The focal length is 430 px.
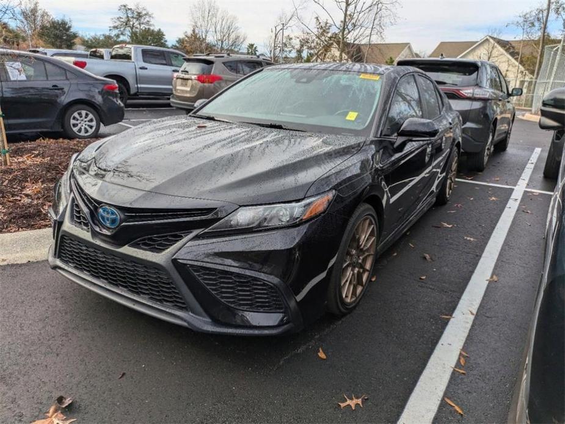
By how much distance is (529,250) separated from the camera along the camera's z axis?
4332 millimetres

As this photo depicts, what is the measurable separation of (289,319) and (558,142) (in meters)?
6.30

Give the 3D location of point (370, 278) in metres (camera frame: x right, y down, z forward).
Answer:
(0.69, 0.52, 3.39)

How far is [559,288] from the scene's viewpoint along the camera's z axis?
56.2 inches

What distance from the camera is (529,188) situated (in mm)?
6719

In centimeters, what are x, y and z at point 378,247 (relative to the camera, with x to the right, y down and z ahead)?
(73, 27, 332)

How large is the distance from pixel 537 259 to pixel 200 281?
11.3 ft

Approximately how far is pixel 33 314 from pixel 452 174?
16.0 ft

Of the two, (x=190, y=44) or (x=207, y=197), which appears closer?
(x=207, y=197)

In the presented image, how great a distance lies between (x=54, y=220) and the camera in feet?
8.78

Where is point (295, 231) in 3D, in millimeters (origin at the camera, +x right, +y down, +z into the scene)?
(67, 103, 2260)

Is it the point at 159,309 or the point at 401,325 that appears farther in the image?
the point at 401,325

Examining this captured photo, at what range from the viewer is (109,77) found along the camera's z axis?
12.8 meters

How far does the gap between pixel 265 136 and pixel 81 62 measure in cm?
1089

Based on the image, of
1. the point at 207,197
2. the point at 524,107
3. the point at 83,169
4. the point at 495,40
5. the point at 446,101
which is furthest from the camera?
the point at 495,40

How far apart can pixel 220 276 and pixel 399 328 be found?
140 centimetres

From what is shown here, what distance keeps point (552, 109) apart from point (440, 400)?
94.3 inches

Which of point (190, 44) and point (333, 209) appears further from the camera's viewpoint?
point (190, 44)

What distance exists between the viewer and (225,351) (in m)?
2.59

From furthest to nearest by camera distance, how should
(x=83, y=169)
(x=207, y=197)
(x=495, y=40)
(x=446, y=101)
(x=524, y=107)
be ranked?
(x=495, y=40) > (x=524, y=107) > (x=446, y=101) > (x=83, y=169) > (x=207, y=197)

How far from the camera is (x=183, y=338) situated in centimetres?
268

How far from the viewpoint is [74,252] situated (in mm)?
2570

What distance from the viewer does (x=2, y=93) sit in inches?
269
